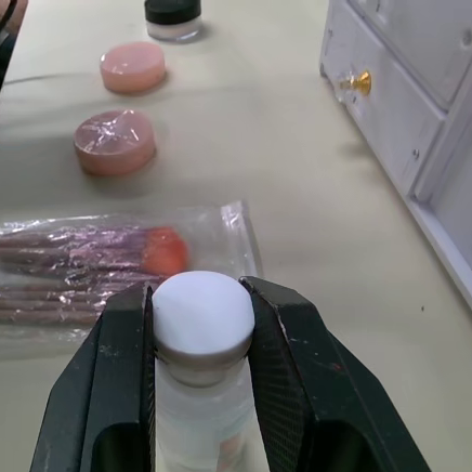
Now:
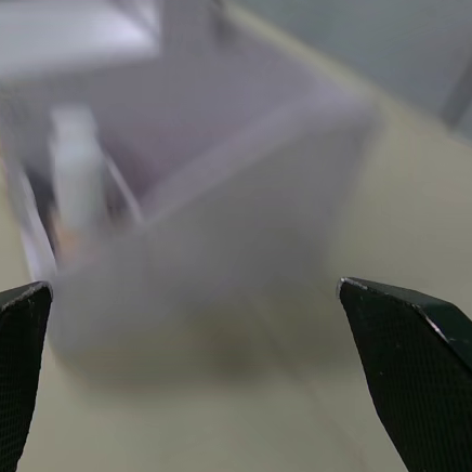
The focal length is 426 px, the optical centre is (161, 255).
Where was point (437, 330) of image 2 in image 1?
on the gripper
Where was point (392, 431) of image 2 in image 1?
on the gripper
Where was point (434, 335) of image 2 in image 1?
on the gripper
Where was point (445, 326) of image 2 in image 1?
on the gripper
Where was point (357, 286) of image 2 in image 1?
on the gripper
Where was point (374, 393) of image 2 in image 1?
on the gripper
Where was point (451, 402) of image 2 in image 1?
on the gripper
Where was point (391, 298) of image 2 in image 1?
on the gripper
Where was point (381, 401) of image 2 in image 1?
on the gripper
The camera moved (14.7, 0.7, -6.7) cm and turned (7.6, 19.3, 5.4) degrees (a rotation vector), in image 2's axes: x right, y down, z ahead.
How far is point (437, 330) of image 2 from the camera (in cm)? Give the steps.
Same point in image 1: it moves with the camera, so can't triangulate
Estimated depth ~ 6.8 cm
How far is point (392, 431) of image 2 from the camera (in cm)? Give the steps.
Same point in image 1: it moves with the camera, so can't triangulate
Estimated depth ~ 8.0 cm
